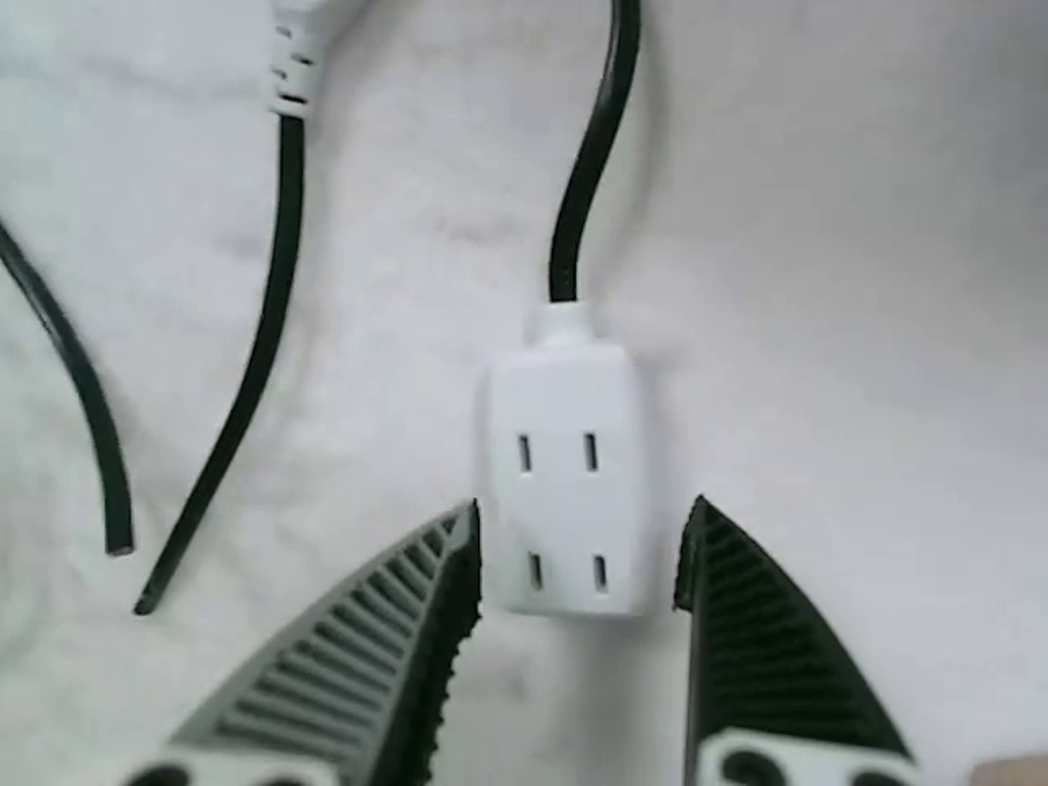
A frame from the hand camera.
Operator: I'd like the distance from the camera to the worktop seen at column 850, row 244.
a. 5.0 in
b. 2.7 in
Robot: a.
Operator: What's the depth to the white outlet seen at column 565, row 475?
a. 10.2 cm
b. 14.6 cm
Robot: b.
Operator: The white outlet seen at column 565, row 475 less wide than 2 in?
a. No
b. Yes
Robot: b.
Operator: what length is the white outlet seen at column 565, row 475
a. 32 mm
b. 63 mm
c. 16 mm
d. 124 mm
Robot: b.
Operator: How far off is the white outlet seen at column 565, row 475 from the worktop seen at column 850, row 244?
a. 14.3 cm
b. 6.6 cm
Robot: b.
